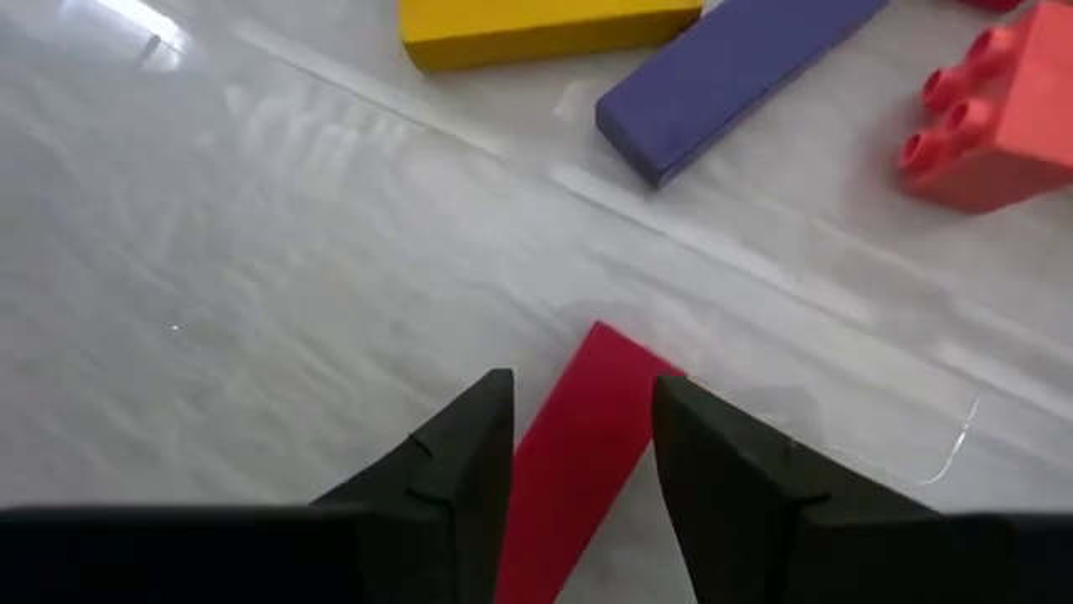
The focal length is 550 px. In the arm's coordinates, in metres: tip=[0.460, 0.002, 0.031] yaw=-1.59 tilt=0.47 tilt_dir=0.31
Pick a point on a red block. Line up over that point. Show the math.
Red block: at (570, 462)
Going straight down, the gripper lands at: (593, 389)
Gap right in the picture ≈ -0.006 m
Gap up in the picture ≈ -0.016 m
Picture right, in the arm's axes = (cos(yaw), sin(yaw)) = (cos(-1.59), sin(-1.59)) = (-0.019, -1.000)
Picture up, in the arm's axes = (-sin(yaw), cos(yaw)) = (1.000, -0.019)
Move = gap right · picture right + gap up · picture up = -0.006 · (-0.019, -1.000) + (-0.016) · (1.000, -0.019) = (-0.016, 0.006) m
New position = tip + move = (0.460, 0.002) + (-0.016, 0.006) = (0.444, 0.008) m
Length of the move = √((-0.016)² + 0.006²) = 0.017 m
Lined up before the move (within 0.02 m)? 0.017 < 0.02, so yes
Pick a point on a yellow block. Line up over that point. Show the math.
Yellow block: at (537, 26)
Going straight down, the gripper lands at: (593, 389)
Gap right in the picture ≈ -0.014 m
Gap up in the picture ≈ 0.089 m
Picture right, in the arm's axes = (cos(yaw), sin(yaw)) = (cos(-1.59), sin(-1.59)) = (-0.019, -1.000)
Picture up, in the arm's axes = (-sin(yaw), cos(yaw)) = (1.000, -0.019)
Move = gap right · picture right + gap up · picture up = -0.014 · (-0.019, -1.000) + 0.089 · (1.000, -0.019) = (0.089, 0.012) m
New position = tip + move = (0.460, 0.002) + (0.089, 0.012) = (0.549, 0.014) m
Length of the move = √(0.089² + 0.012²) = 0.090 m
Lined up before the move (within 0.02 m)? 0.090 ≥ 0.02, so no
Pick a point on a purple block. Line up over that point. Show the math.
Purple block: at (736, 76)
Going straight down, the gripper lands at: (593, 389)
Gap right in the picture ≈ 0.034 m
Gap up in the picture ≈ 0.074 m
Picture right, in the arm's axes = (cos(yaw), sin(yaw)) = (cos(-1.59), sin(-1.59)) = (-0.019, -1.000)
Picture up, in the arm's axes = (-sin(yaw), cos(yaw)) = (1.000, -0.019)
Move = gap right · picture right + gap up · picture up = 0.034 · (-0.019, -1.000) + 0.074 · (1.000, -0.019) = (0.073, -0.035) m
New position = tip + move = (0.460, 0.002) + (0.073, -0.035) = (0.533, -0.033) m
Length of the move = √(0.073² + (-0.035)²) = 0.081 m
Lined up before the move (within 0.02 m)? 0.081 ≥ 0.02, so no
